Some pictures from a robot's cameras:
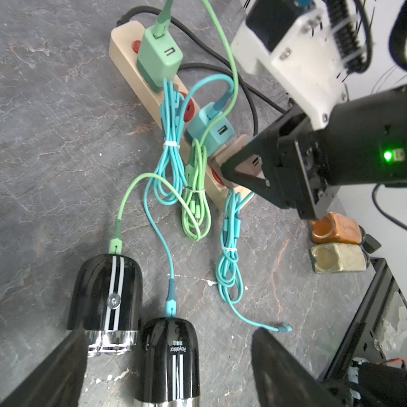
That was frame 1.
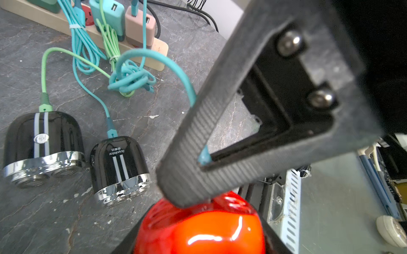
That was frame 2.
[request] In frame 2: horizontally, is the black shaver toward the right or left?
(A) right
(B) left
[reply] B
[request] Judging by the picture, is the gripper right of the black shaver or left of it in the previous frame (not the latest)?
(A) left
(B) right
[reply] B
